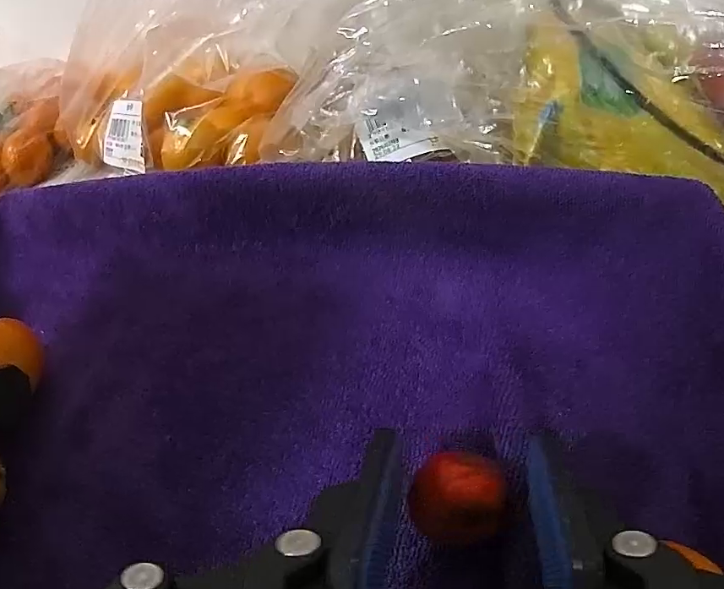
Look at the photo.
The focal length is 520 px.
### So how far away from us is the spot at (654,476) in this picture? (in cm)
Depth: 11 cm.

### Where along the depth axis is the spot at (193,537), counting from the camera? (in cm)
It's 13 cm away.

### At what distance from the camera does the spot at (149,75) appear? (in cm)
Somewhere near 25 cm.

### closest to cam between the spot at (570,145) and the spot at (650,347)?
The spot at (650,347) is closer.

